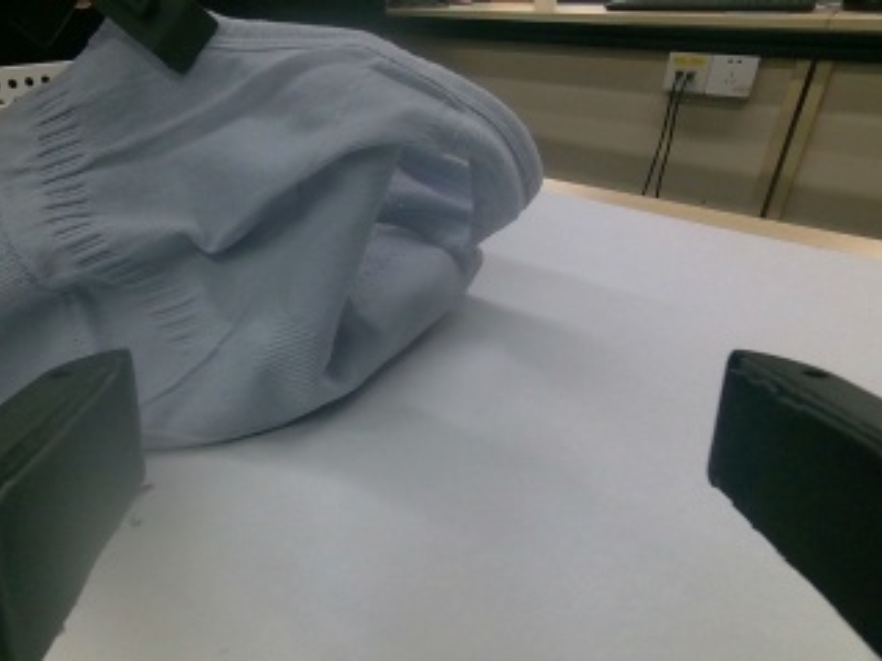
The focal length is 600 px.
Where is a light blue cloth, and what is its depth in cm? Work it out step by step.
Pixel: (227, 216)
Endpoints: (66, 70), (344, 395)
Apparent size = √((344 − 66)² + (395 − 70)²) = 428 px
True size ≈ 15.8 cm
Depth = focal length × true size / apparent size = 600 × 15.8 / 428 = 22.1 cm
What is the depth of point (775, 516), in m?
0.08
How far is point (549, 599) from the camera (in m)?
0.16
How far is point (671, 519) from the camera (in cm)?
18.7
